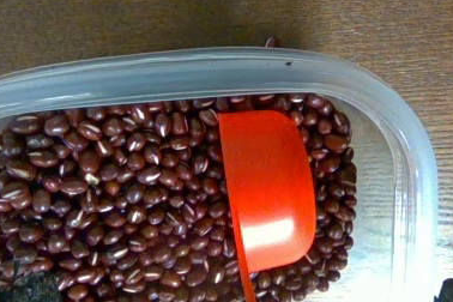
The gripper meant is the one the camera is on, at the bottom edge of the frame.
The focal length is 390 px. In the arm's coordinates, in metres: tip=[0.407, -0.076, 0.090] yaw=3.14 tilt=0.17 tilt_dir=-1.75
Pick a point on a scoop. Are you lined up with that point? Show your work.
Scoop: pixel (267, 191)
Going straight down, the gripper lands at: (249, 233)
Gap right in the image ≈ 0.006 m
Gap up in the image ≈ 0.014 m
Image right, in the arm's axes = (cos(yaw), sin(yaw)) = (cos(3.14), sin(3.14)) = (-1.000, 0.002)
Image up, in the arm's axes = (-sin(yaw), cos(yaw)) = (-0.002, -1.000)
Move = gap right * image right + gap up * image up = 0.006 * (-1.000, 0.002) + 0.014 * (-0.002, -1.000) = (-0.006, -0.014) m
Goal = tip + move = (0.407, -0.076) + (-0.006, -0.014) = (0.401, -0.090) m
Distance to move = sqrt((-0.006)^2 + (-0.014)^2) = 0.015 m
Lined up (within 0.02 m)? 0.015 < 0.02, so yes
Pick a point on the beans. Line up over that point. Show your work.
Beans: pixel (113, 213)
Going straight down, the gripper lands at: (249, 233)
Gap right in the image ≈ -0.048 m
Gap up in the image ≈ 0.002 m
Image right, in the arm's axes = (cos(yaw), sin(yaw)) = (cos(3.14), sin(3.14)) = (-1.000, 0.002)
Image up, in the arm's axes = (-sin(yaw), cos(yaw)) = (-0.002, -1.000)
Move = gap right * image right + gap up * image up = -0.048 * (-1.000, 0.002) + 0.002 * (-0.002, -1.000) = (0.048, -0.002) m
Goal = tip + move = (0.407, -0.076) + (0.048, -0.002) = (0.455, -0.078) m
Distance to move = sqrt(0.048^2 + (-0.002)^2) = 0.048 m
Lined up already (within 0.02 m)? 0.048 >= 0.02, so no
